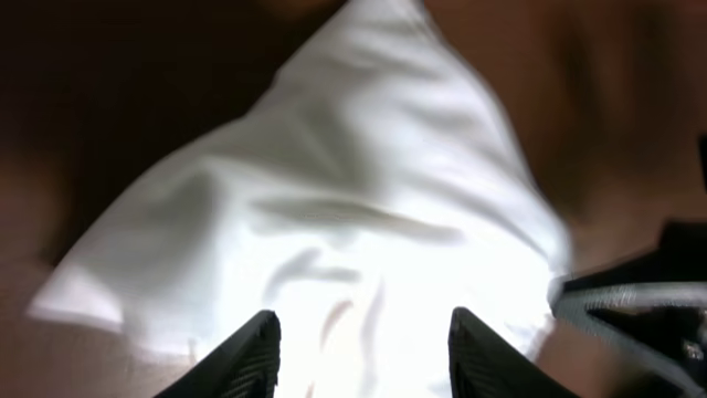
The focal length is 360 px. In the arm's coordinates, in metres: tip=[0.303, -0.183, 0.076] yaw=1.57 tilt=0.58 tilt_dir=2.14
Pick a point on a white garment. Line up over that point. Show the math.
White garment: at (349, 213)
Where the gripper would land: (272, 251)
Gap right in the picture ≈ 0.039 m
Gap up in the picture ≈ 0.014 m
Picture right, in the arm's axes = (cos(yaw), sin(yaw)) = (cos(1.57), sin(1.57)) = (0.001, 1.000)
Picture up, in the arm's axes = (-sin(yaw), cos(yaw)) = (-1.000, 0.001)
Move = gap right * picture right + gap up * picture up = 0.039 * (0.001, 1.000) + 0.014 * (-1.000, 0.001) = (-0.014, 0.039) m
Goal = tip + move = (0.303, -0.183) + (-0.014, 0.039) = (0.289, -0.144) m
Distance to move = sqrt((-0.014)^2 + 0.039^2) = 0.041 m
Lined up already (within 0.02 m)? 0.041 >= 0.02, so no
